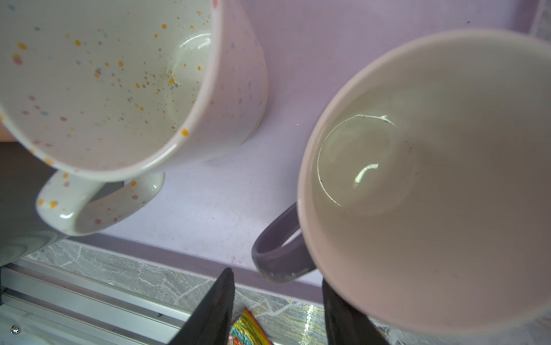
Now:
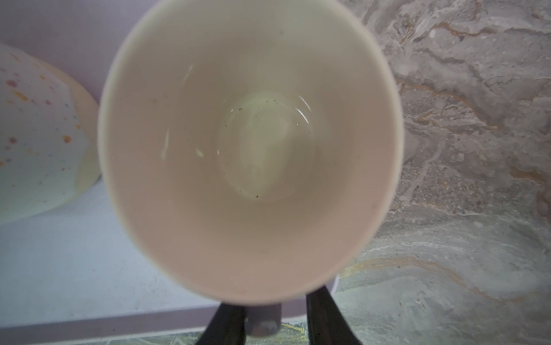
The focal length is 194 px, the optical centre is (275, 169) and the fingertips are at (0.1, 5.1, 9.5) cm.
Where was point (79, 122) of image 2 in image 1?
[265, 85]
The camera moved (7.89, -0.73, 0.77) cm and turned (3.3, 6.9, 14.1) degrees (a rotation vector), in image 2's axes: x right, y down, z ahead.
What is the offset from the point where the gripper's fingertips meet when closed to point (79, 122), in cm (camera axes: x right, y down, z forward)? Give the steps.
Match in image 1: (265, 85)
Lens distortion: small
Corrected for the turn = (265, 85) rotated by (-3.3, -6.9, -14.1) degrees = (223, 104)
Shift in x = 223 - 79 = 144 px
Pixels from centre = 223 - 275 = -52 px
Depth = (focal length * move right - pixels from centre * move ahead) / shift = (194 * 7.89 - (-52) * 0.77) / 144 = (1530.66 - (-40.04)) / 144 = 1570.7 / 144 = 10.9 cm
Right of the camera ≈ -11.1 cm
Down from the camera ≈ -2.5 cm
From the fingertips = (right, down, depth) - fingertips = (-11.1, -2.5, 10.9) - (0.1, 5.1, 9.5) = (-11.2, -7.6, 1.4) cm
If I closed now, would that point be between the fingertips? no
